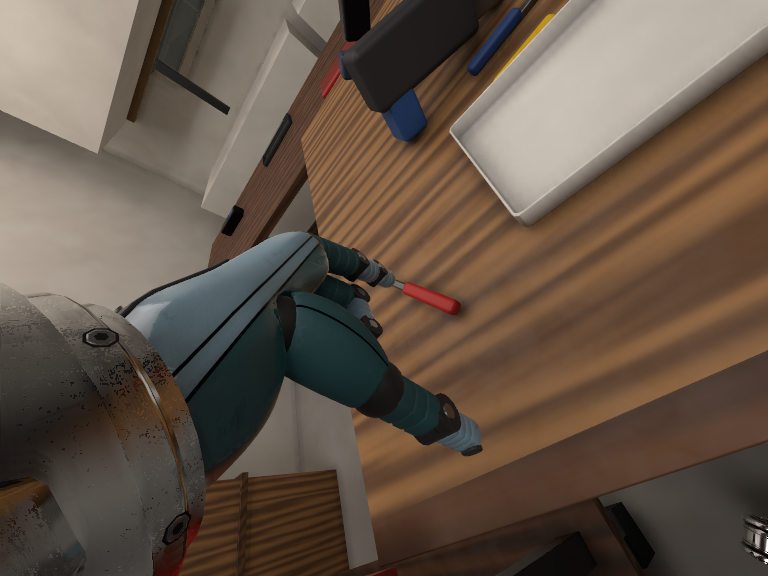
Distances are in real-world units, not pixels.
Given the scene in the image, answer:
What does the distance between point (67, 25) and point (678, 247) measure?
107.04 inches

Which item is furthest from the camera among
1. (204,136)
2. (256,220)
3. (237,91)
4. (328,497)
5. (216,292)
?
(204,136)

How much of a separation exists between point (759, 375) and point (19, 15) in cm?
287.7

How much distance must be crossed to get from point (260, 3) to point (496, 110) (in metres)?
2.753

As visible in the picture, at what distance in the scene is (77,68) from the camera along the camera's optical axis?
1693 millimetres

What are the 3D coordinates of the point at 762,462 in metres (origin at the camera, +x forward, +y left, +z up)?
(0.668, -0.863, -0.398)

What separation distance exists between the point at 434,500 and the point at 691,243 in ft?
1.000

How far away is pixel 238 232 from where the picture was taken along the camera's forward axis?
64.17 inches

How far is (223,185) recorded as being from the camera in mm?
2270

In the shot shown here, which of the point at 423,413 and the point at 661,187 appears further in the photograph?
the point at 661,187

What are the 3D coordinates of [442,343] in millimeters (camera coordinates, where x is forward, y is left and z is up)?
(338, -68, -64)

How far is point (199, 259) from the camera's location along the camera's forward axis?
2453 mm

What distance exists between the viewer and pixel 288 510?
1374 mm

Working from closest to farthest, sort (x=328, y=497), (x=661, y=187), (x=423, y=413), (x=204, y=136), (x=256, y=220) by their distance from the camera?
(x=423, y=413), (x=661, y=187), (x=256, y=220), (x=328, y=497), (x=204, y=136)

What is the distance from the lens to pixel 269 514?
1.315 m

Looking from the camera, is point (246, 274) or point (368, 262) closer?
point (246, 274)

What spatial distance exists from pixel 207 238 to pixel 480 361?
2.964 metres

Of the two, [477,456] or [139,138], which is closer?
[477,456]

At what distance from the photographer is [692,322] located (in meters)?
0.197

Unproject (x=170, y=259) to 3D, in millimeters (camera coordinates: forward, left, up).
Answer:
(2267, 1653, 221)

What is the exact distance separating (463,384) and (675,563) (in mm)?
939

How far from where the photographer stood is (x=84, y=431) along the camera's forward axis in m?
0.034

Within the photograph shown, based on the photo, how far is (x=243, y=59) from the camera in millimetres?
2337
